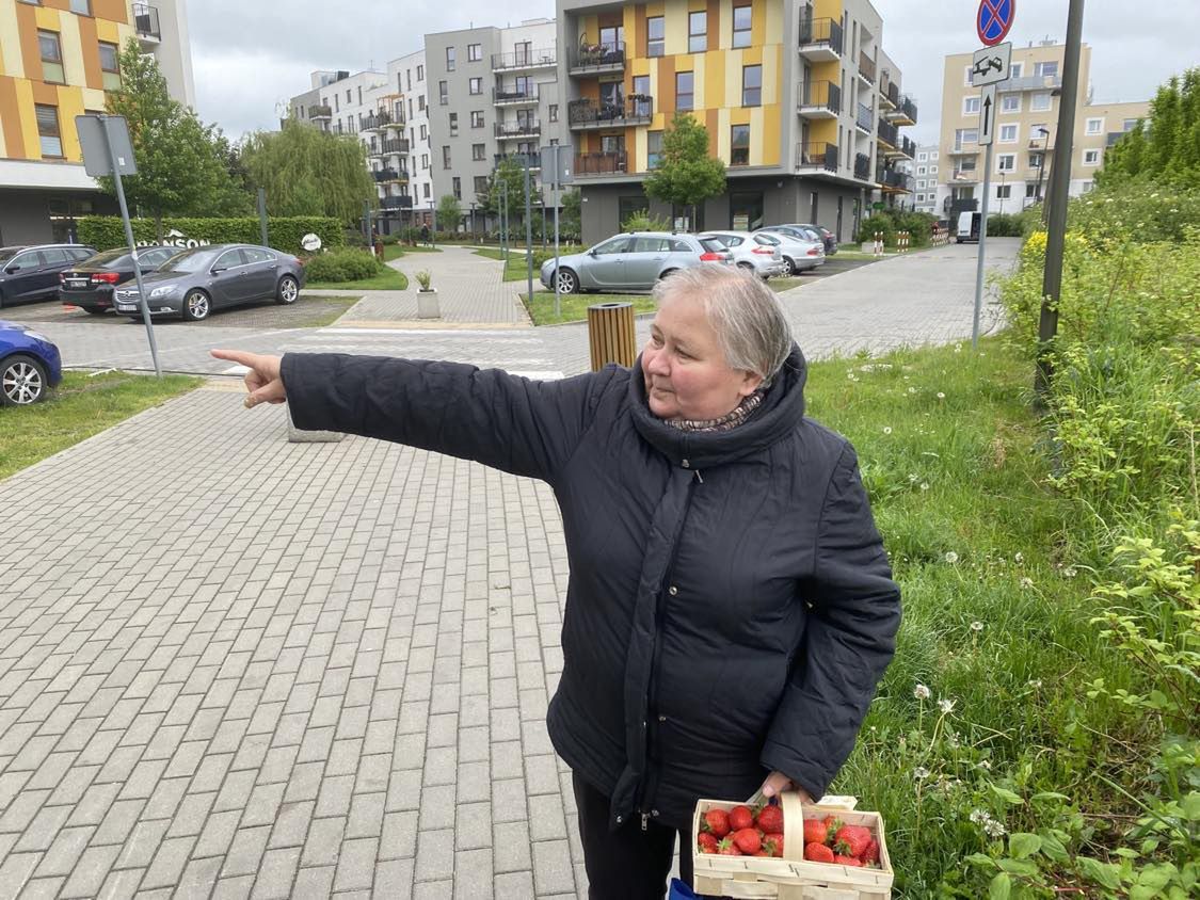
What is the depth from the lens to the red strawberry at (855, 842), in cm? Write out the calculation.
Edges: (834, 841), (871, 841)
True size parallel to the image plane ≈ 7.7 cm
Size in pixels = 871 - 834 = 37 px
Focal length ≈ 900 px
Distance from the camera = focal length · true size / size in pixels = 900 · 7.7 / 37 = 187.3 cm
